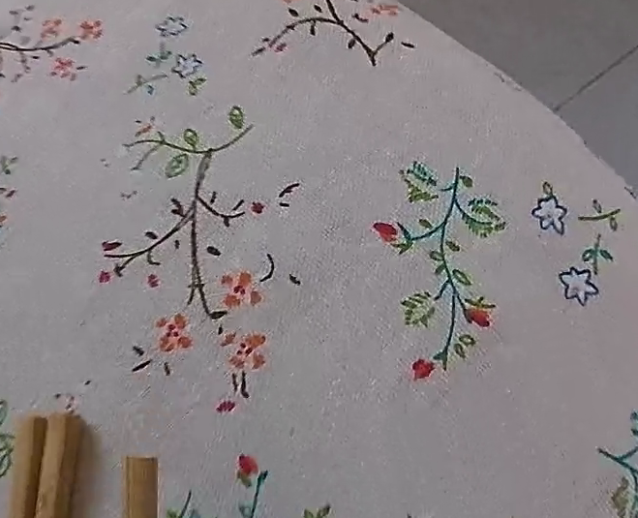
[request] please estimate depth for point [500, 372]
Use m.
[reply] 0.135 metres
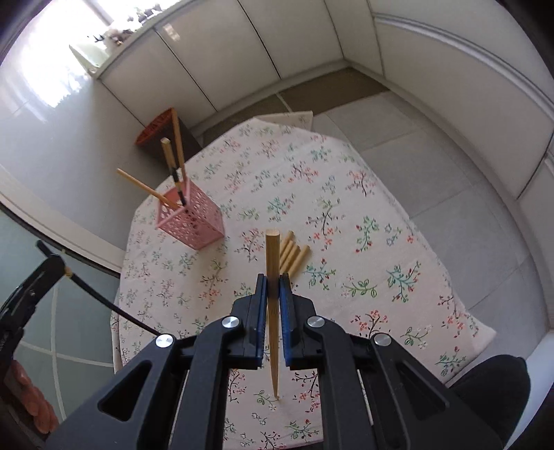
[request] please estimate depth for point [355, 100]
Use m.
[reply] 0.795 metres
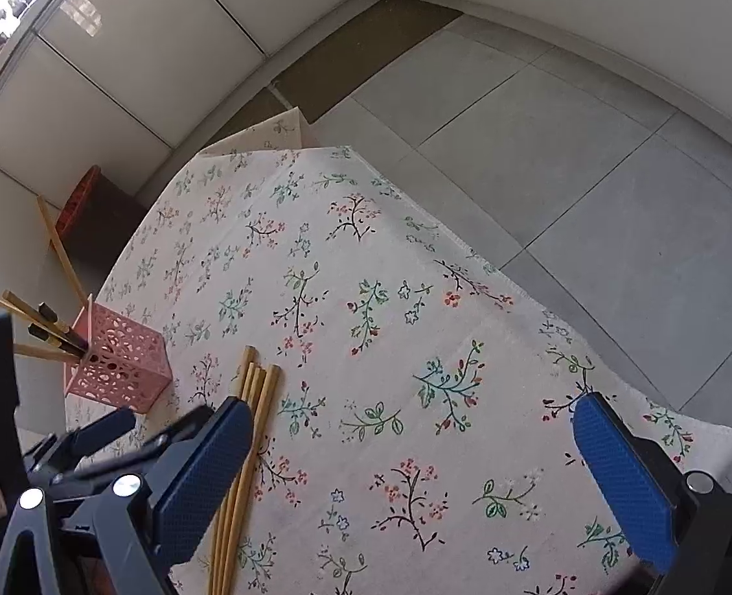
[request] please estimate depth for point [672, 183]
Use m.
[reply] 0.426 metres
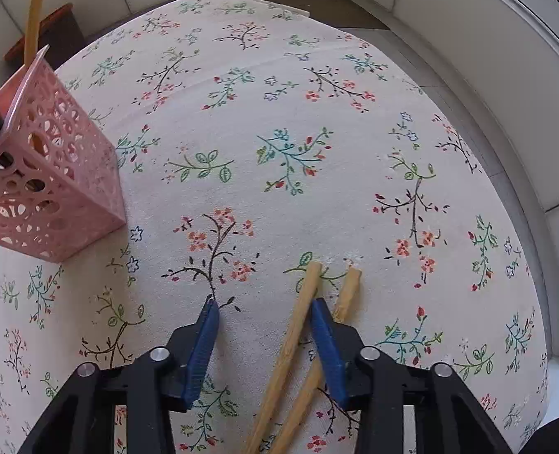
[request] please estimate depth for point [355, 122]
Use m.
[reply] 0.159 metres
